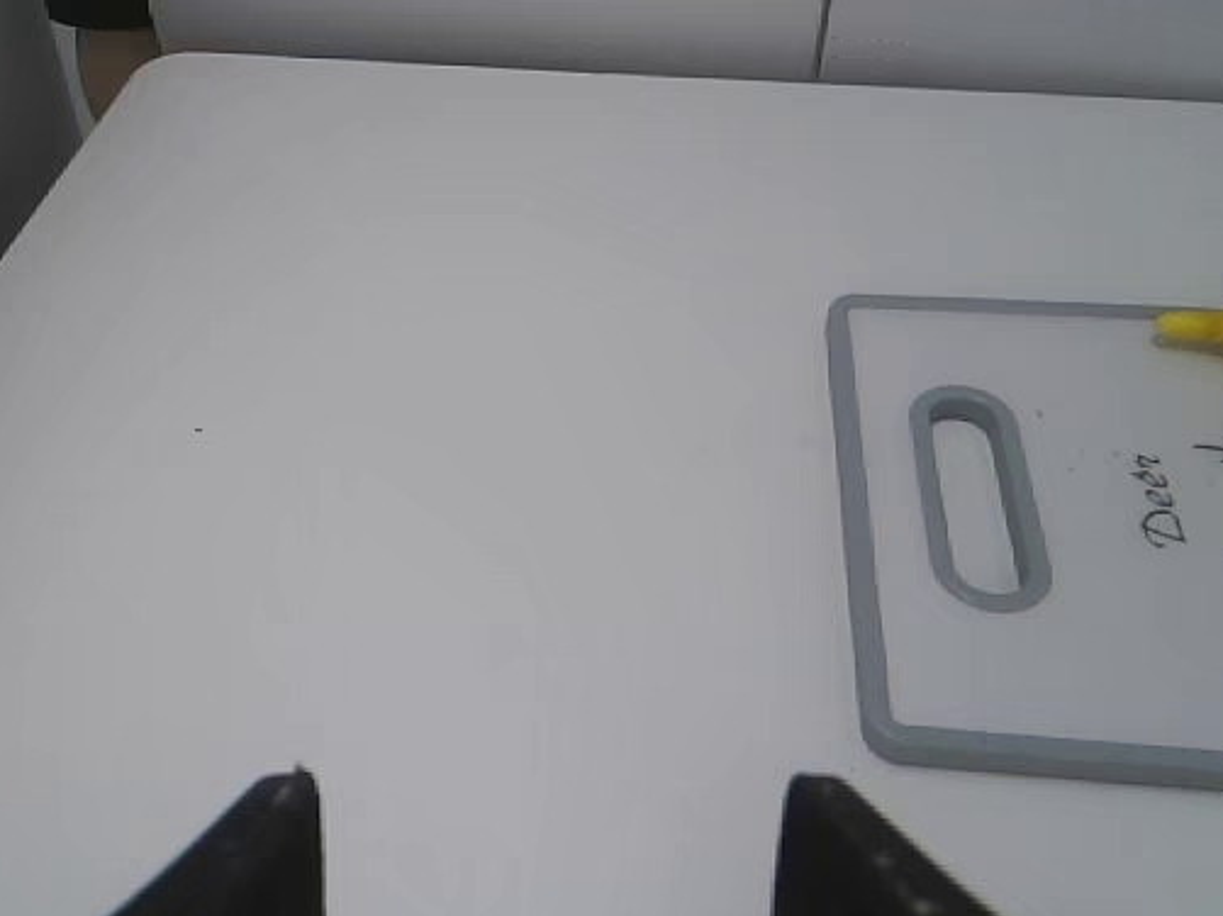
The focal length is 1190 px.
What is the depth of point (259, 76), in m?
0.68
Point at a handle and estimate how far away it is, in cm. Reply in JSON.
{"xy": [948, 403], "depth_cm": 48.0}
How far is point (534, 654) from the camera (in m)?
0.41
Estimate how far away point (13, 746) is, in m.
0.40
